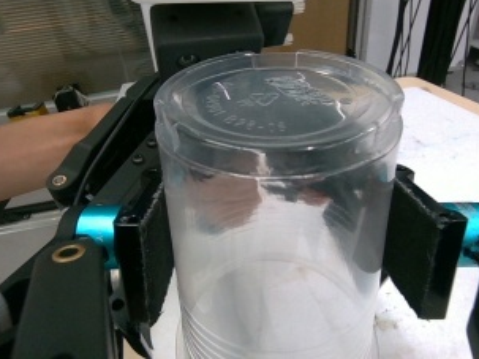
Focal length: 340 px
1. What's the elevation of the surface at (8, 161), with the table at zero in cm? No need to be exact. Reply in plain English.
Measured up from the table, the surface at (8, 161) is at 11 centimeters.
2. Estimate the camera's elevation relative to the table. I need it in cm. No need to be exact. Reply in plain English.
The lens's height over the table is 24 centimeters.
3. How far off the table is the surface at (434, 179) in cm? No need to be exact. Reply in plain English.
Relative to the table, the height of the surface at (434, 179) is 0 centimeters.
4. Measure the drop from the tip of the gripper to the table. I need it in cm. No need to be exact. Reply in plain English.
To bring its tips level with the table, the hand must descend 17 centimeters.
